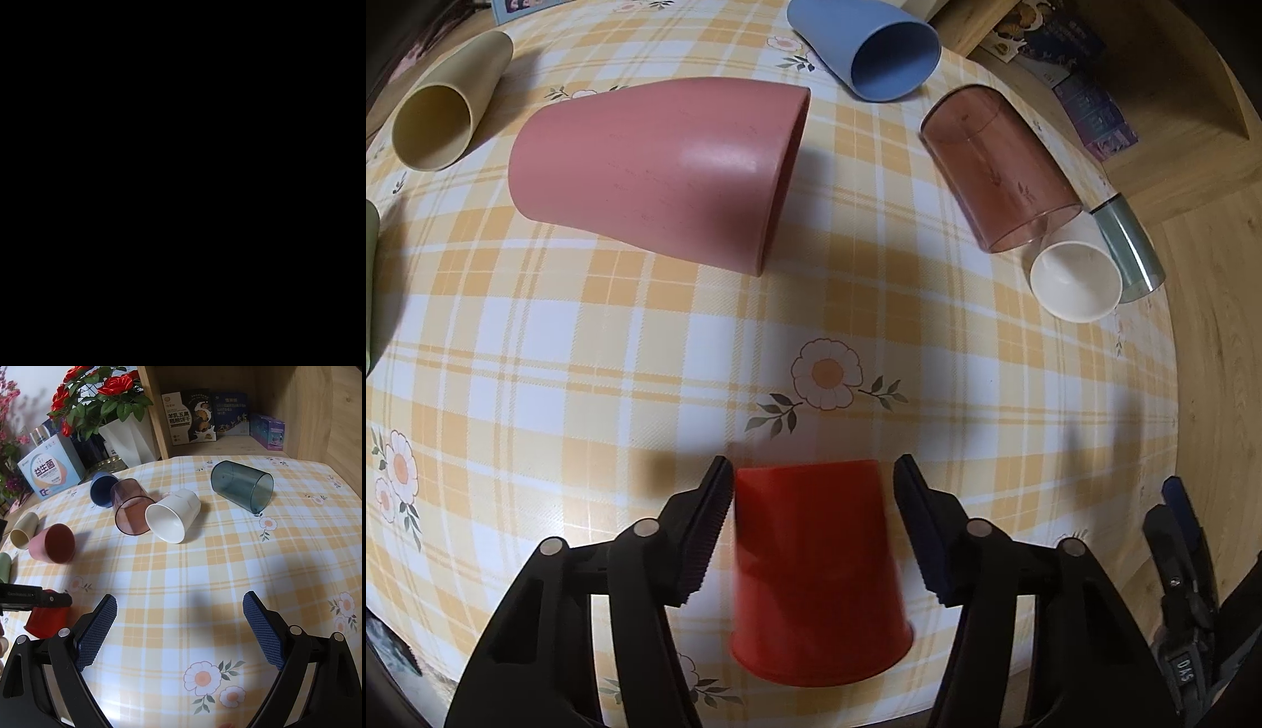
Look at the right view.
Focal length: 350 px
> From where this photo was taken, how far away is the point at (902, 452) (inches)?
5.8 inches
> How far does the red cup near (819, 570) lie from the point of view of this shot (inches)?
3.4 inches
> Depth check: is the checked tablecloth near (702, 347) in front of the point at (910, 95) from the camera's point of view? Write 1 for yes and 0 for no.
1
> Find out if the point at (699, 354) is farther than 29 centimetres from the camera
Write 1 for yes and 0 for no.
0
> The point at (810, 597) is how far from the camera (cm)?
8.4 centimetres
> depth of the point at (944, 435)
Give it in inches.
6.1 inches
